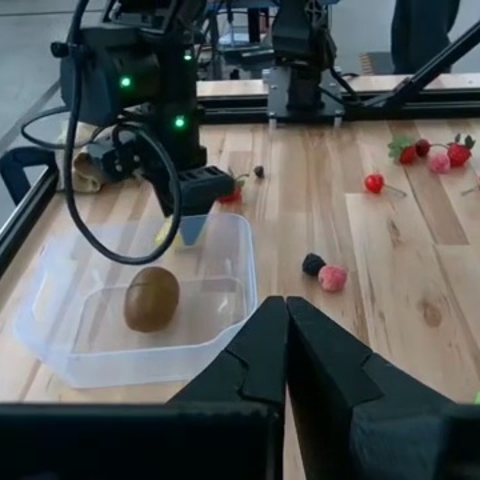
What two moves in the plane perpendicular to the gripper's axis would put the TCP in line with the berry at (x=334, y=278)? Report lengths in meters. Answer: 0.072 m right / 0.128 m down
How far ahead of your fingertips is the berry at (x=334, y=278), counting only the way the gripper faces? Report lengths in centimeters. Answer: about 30.6 cm
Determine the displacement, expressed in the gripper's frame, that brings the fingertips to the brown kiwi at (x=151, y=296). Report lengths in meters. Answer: 0.106 m left / 0.130 m down / 0.268 m forward
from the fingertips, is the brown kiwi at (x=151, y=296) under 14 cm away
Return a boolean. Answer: false
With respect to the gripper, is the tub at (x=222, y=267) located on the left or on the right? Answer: left
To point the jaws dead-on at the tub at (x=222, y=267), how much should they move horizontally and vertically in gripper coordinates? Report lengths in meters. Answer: 0.045 m left / 0.133 m down
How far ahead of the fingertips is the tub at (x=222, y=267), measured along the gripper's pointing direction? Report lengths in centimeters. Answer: about 34.6 cm
